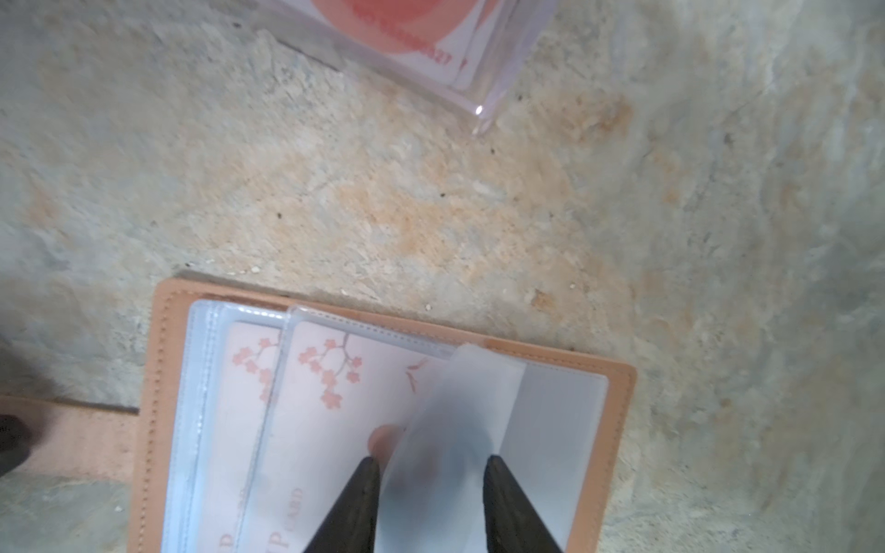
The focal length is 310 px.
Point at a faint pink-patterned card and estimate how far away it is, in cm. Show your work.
Location: (253, 340)
Endpoints: (213, 434), (256, 443)
Size in the image = sqrt((256 - 213)^2 + (443 - 434)^2) = 44 px
True size: about 1.4 cm
Distance from the camera = focal length * true size / size in the image = 310 * 1.4 / 44 = 9.9 cm
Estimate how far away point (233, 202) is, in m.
0.095
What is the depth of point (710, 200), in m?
0.117
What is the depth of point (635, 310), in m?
0.118
